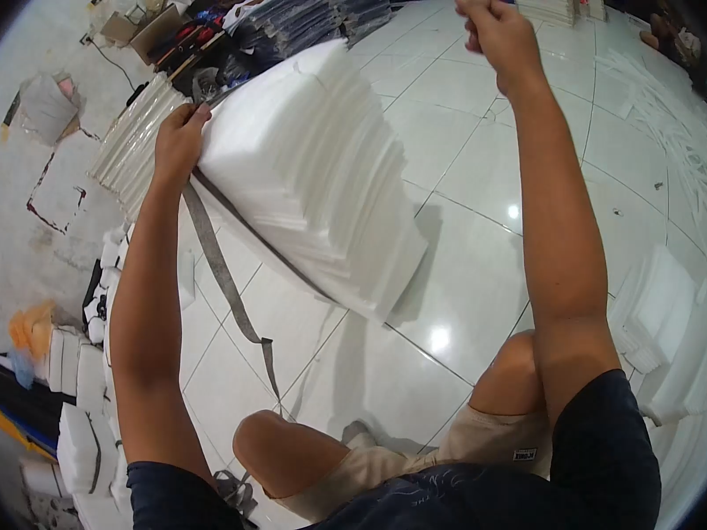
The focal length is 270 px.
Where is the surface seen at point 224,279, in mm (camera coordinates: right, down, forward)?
(-234, 26, 457)

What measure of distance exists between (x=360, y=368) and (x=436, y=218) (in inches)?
18.34

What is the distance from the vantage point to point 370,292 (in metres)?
0.525

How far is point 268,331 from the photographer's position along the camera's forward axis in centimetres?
83.5

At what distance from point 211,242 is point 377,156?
30.7 centimetres

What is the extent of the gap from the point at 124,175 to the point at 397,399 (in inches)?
64.93

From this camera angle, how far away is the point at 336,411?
2.194 ft

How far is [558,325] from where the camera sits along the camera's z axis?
0.199 m

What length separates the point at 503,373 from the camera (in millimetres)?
260

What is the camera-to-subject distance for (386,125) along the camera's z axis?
0.429 metres

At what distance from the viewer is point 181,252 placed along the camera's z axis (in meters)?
1.163

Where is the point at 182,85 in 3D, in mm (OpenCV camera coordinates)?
(-1264, -1343, 1378)

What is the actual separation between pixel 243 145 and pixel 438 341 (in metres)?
0.616

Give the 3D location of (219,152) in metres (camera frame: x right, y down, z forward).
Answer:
(-0.146, -0.123, 0.252)

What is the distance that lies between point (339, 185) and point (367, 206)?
2.93 inches

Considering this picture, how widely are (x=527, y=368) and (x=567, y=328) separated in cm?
7.0

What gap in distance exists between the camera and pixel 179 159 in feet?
0.817

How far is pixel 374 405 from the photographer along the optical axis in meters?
0.629

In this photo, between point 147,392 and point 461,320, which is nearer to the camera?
point 147,392
